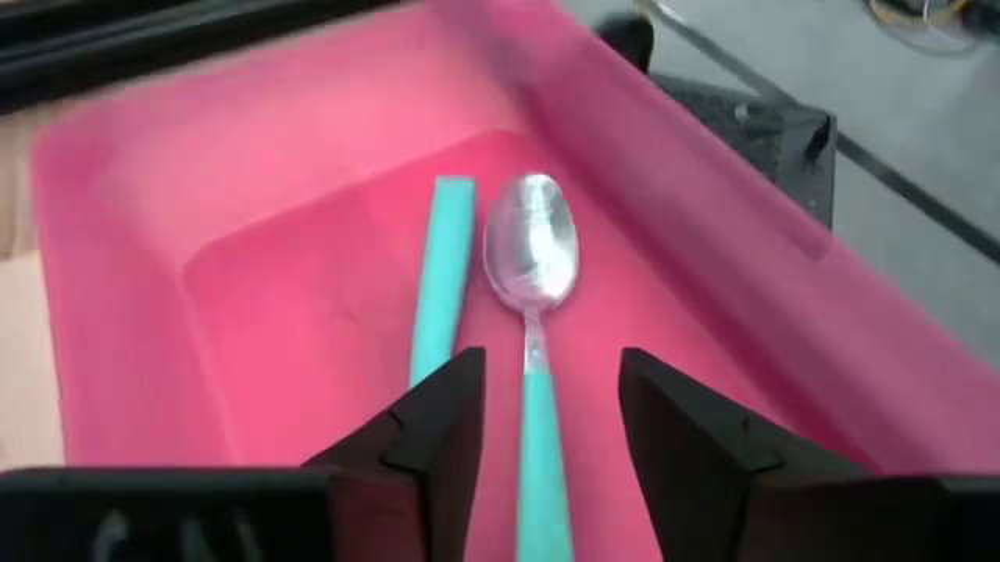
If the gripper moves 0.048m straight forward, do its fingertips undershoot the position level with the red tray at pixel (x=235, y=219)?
yes

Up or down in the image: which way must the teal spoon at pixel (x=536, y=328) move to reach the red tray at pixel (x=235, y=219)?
up

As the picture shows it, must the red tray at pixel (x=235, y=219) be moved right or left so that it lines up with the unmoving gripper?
right

